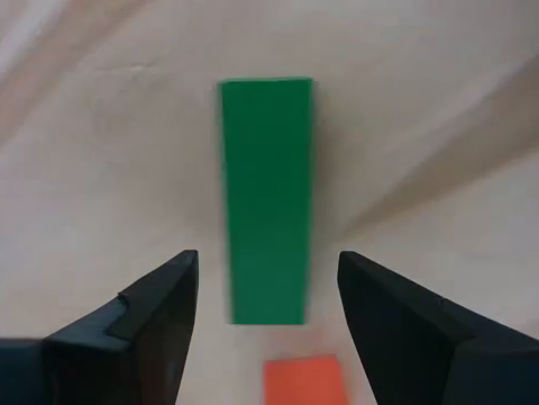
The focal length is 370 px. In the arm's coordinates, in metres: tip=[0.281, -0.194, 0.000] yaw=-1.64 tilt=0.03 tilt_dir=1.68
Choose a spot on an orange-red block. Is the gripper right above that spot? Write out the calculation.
Orange-red block: at (302, 380)
Going straight down, the gripper lands at: (275, 268)
Offset right in the image ≈ 0.011 m
Offset up in the image ≈ -0.049 m
Image right, in the arm's axes = (cos(yaw), sin(yaw)) = (cos(-1.64), sin(-1.64)) = (-0.069, -0.998)
Image up, in the arm's axes = (-sin(yaw), cos(yaw)) = (0.998, -0.069)
Move = offset right × image right + offset up × image up = 0.011 × (-0.069, -0.998) + (-0.049) × (0.998, -0.069) = (-0.050, -0.008) m
New position = tip + move = (0.281, -0.194) + (-0.050, -0.008) = (0.231, -0.202) m
Distance to move = √((-0.050)² + (-0.008)²) = 0.051 m
Lined up (within 0.02 m)? 0.051 ≥ 0.02, so no
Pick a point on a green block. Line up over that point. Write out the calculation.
Green block: at (265, 102)
Going straight down, the gripper lands at: (275, 268)
Offset right in the image ≈ -0.004 m
Offset up in the image ≈ 0.048 m
Image right, in the arm's axes = (cos(yaw), sin(yaw)) = (cos(-1.64), sin(-1.64)) = (-0.069, -0.998)
Image up, in the arm's axes = (-sin(yaw), cos(yaw)) = (0.998, -0.069)
Move = offset right × image right + offset up × image up = -0.004 × (-0.069, -0.998) + 0.048 × (0.998, -0.069) = (0.048, 0.001) m
New position = tip + move = (0.281, -0.194) + (0.048, 0.001) = (0.329, -0.193) m
Distance to move = √(0.048² + 0.001²) = 0.048 m
Lined up before the move (within 0.02 m)? 0.048 ≥ 0.02, so no
